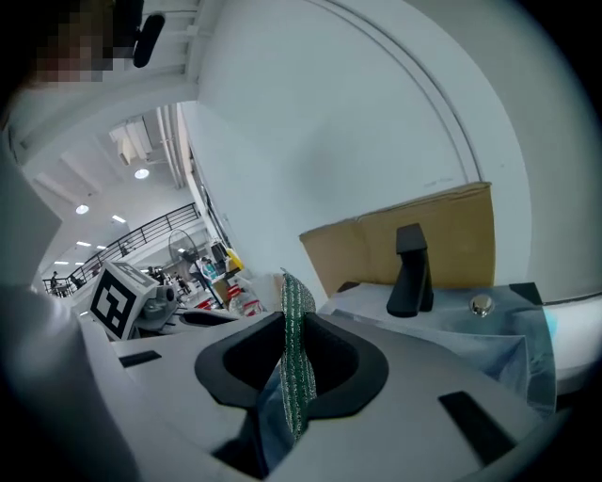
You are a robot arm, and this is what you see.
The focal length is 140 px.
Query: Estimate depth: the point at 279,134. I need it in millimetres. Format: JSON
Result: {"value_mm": 448}
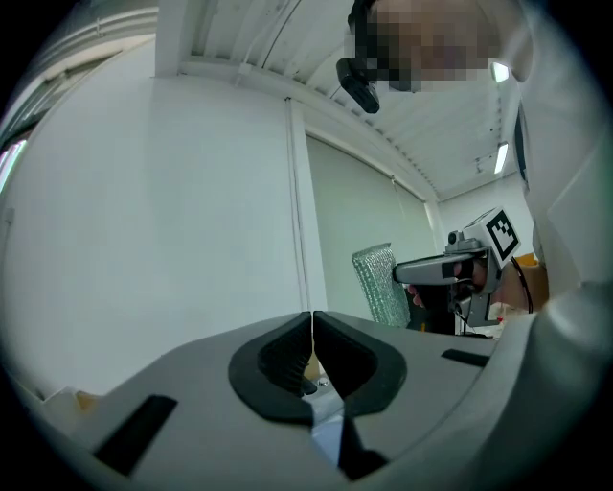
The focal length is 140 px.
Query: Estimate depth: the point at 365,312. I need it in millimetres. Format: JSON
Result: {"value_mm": 1047}
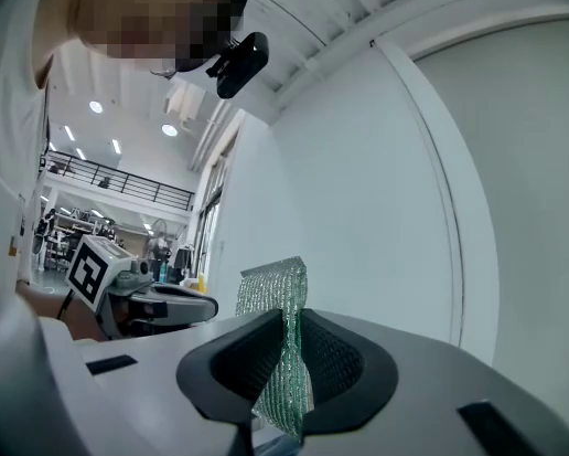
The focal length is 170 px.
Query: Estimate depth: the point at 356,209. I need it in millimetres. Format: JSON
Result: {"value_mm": 615}
